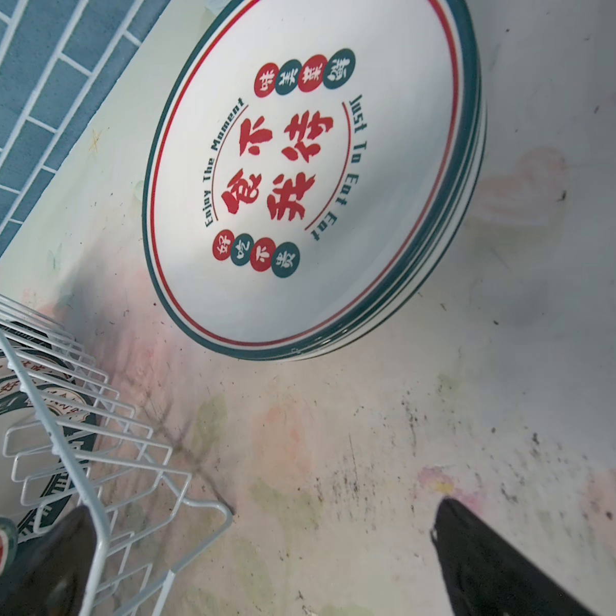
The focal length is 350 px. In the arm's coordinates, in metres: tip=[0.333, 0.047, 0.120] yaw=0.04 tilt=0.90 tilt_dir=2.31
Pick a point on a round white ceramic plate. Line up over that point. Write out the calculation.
Round white ceramic plate: pixel (312, 142)
Going straight down, the gripper lands at: (389, 459)
Offset right in the picture ≈ -0.014 m
Offset up in the picture ≈ 0.151 m
Picture right, in the arm's axes = (cos(yaw), sin(yaw)) = (cos(0.04), sin(0.04)) = (0.999, 0.040)
Picture up, in the arm's axes = (-sin(yaw), cos(yaw)) = (-0.040, 0.999)
Move = offset right × picture right + offset up × picture up = -0.014 × (0.999, 0.040) + 0.151 × (-0.040, 0.999) = (-0.020, 0.150) m
Goal = tip + move = (0.333, 0.047) + (-0.020, 0.150) = (0.313, 0.197) m
Length of the move = √((-0.020)² + 0.150²) = 0.151 m
Lined up already (within 0.02 m)? 0.151 ≥ 0.02, so no
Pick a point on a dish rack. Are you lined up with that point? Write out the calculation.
Dish rack: pixel (151, 484)
Going straight down, the gripper lands at: (389, 459)
Offset right in the picture ≈ -0.198 m
Offset up in the picture ≈ -0.039 m
Picture right, in the arm's axes = (cos(yaw), sin(yaw)) = (cos(0.04), sin(0.04)) = (0.999, 0.040)
Picture up, in the arm's axes = (-sin(yaw), cos(yaw)) = (-0.040, 0.999)
Move = offset right × picture right + offset up × picture up = -0.198 × (0.999, 0.040) + (-0.039) × (-0.040, 0.999) = (-0.196, -0.047) m
Goal = tip + move = (0.333, 0.047) + (-0.196, -0.047) = (0.137, 0.000) m
Length of the move = √((-0.196)² + (-0.047)²) = 0.202 m
Lined up (within 0.02 m)? 0.202 ≥ 0.02, so no
